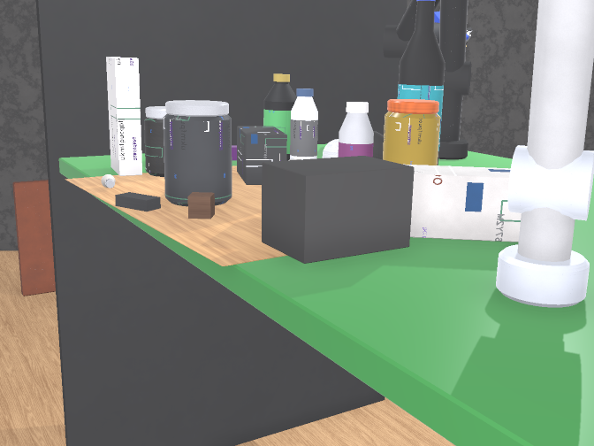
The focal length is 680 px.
Q1. The surface at (30, 378) and the bottle at (304, 126): which one is nearer to the camera?
A1. Should be the bottle at (304, 126).

Q2. is the camera less than 1300 mm away from the box at (336, 206)
A2. yes

Q3. What's the depth of the surface at (270, 228) in this frame?
A3. 693 mm from the camera.

Q4. The jar at (197, 149) is how far from the camera?
A4. 848 mm from the camera.

Q5. What is the range offset of the surface at (21, 254) behind the surface at (178, 46)?
A5. My estimate is 1210 mm.

Q6. Report the depth value at the surface at (580, 121).
A6. 513 mm, roughly.

Q7. Which is the closer of the two, the surface at (495, 232) or the surface at (284, 130)?
A7. The surface at (495, 232) is in front.

Q8. I need the actual distance from the surface at (580, 121) to the box at (336, 206), not the on-screen one.
A8. Roughly 232 mm in a straight line.

